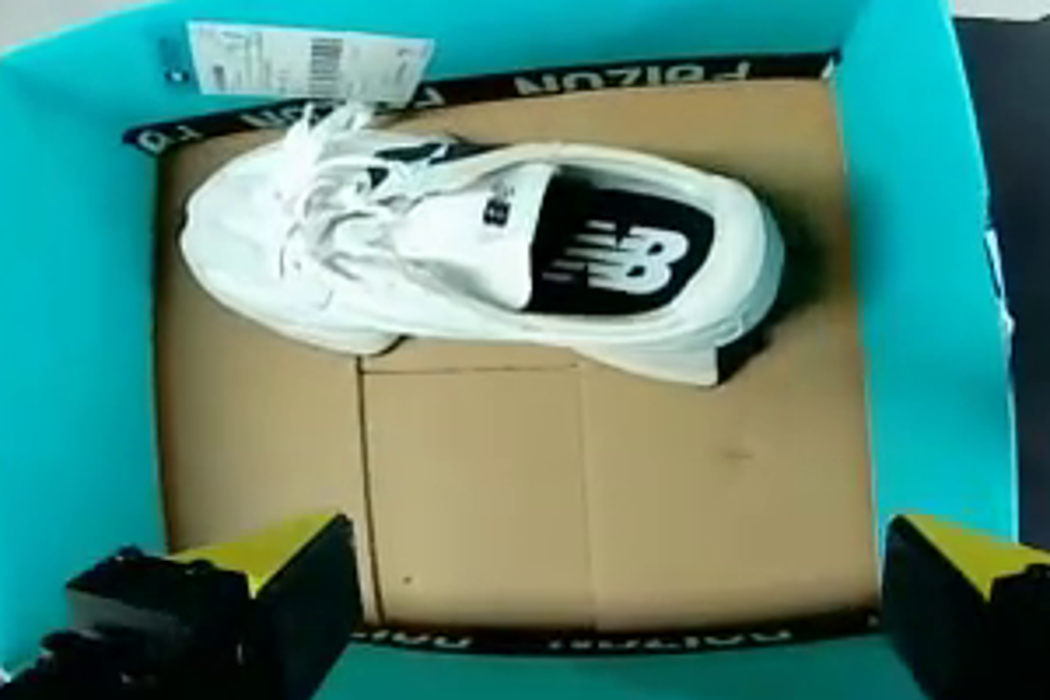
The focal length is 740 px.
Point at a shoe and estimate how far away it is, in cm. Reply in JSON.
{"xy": [355, 236], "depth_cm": 27.3}
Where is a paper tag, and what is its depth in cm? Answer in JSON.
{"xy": [271, 61], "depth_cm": 29.4}
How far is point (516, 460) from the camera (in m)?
0.346
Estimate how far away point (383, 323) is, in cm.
28.9
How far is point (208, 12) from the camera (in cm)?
24.7
